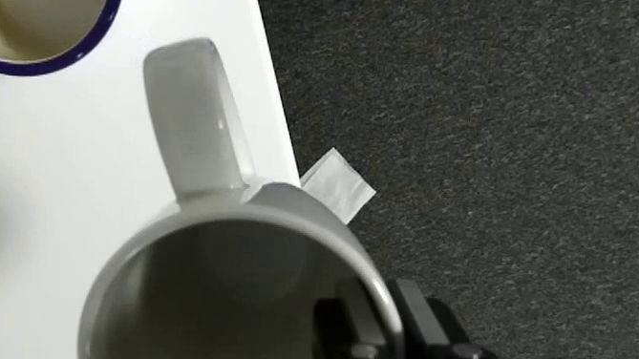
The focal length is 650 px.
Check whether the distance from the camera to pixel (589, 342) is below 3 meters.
yes
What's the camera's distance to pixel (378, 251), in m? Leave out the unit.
1.39
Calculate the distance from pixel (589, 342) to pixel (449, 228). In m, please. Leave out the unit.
0.44
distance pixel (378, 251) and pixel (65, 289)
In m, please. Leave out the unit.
1.05
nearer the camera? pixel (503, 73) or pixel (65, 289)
pixel (65, 289)
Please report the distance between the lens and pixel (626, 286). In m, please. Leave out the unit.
1.48
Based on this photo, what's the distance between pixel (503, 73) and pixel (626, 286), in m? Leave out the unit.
0.56
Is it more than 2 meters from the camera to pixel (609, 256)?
no
